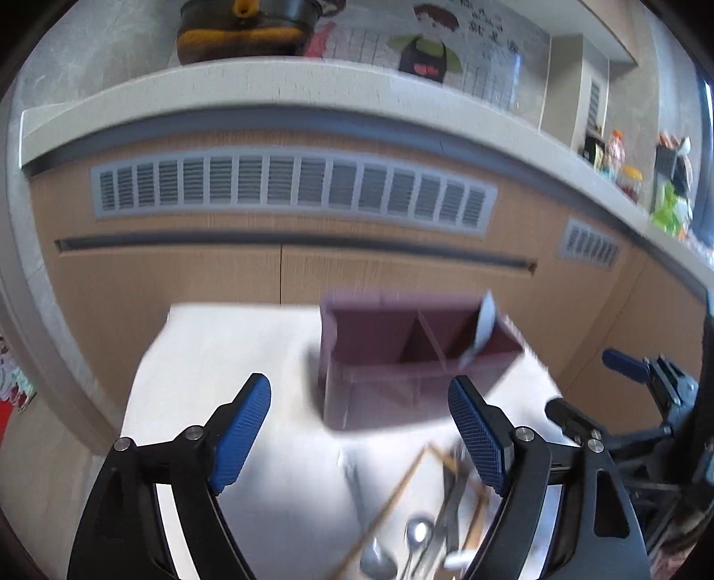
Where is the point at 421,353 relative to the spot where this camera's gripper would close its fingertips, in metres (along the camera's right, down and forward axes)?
(0.060, 0.014, 0.120)

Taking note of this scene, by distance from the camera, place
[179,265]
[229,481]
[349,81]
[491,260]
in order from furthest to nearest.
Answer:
[491,260]
[179,265]
[349,81]
[229,481]

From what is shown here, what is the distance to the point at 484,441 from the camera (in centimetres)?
7.5

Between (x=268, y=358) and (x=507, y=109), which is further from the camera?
(x=507, y=109)

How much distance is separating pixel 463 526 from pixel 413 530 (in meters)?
0.049

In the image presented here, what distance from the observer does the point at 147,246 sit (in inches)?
11.92

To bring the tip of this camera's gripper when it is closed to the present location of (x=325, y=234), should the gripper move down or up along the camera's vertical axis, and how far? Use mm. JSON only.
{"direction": "up", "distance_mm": 120}

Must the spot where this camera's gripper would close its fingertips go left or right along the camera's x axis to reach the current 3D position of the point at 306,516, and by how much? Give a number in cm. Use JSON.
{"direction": "left", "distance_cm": 4.2}

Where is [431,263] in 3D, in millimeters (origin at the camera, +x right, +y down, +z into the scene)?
(109, -56, 393)

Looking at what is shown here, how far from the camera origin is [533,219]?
371mm

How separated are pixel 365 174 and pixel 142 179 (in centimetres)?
29.3

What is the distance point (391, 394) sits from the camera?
20.4cm

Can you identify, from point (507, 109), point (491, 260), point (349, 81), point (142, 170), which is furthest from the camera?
point (507, 109)

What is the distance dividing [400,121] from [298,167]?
131 millimetres

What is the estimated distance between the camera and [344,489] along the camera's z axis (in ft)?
0.644

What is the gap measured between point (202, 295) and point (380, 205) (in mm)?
283

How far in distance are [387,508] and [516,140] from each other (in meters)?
0.439

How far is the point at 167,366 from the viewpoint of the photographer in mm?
259

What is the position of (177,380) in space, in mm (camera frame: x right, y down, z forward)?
(-200, 88, 248)

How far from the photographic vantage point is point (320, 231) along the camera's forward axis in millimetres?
338

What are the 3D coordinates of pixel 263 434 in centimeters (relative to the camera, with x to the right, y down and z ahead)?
(-8.9, 12.5, 22.6)

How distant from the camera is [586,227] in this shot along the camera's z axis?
392mm

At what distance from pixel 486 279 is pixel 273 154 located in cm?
37.3

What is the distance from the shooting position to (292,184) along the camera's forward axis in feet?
0.975

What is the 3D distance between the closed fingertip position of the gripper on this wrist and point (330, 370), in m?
0.068

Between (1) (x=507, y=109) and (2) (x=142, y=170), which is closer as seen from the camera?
(2) (x=142, y=170)

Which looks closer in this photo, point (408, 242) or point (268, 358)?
point (268, 358)
